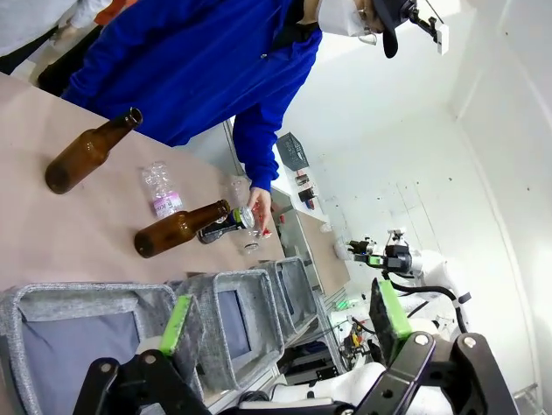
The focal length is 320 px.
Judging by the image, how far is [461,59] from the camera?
2418 mm

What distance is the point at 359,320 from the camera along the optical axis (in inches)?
82.21

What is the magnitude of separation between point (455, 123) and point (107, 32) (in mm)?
3689

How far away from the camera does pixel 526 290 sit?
9.107ft

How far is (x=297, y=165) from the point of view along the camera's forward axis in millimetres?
2268

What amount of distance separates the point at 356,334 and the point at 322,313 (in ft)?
1.528

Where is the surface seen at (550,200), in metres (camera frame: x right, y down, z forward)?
(2.403, -0.075, 2.027)

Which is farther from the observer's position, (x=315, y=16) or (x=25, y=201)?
(x=315, y=16)

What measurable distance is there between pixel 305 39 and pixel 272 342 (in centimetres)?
74.7

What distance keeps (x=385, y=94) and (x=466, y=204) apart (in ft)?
5.060

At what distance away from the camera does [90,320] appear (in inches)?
14.81

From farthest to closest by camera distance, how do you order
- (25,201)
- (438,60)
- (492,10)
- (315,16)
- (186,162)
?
(438,60)
(492,10)
(186,162)
(315,16)
(25,201)

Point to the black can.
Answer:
[226,226]

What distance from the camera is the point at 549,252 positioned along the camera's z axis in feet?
7.273

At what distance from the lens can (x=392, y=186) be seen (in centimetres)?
343.6

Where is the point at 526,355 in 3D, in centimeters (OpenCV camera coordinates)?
(295.0, 172.6, 259.5)

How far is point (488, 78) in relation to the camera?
2.227 metres
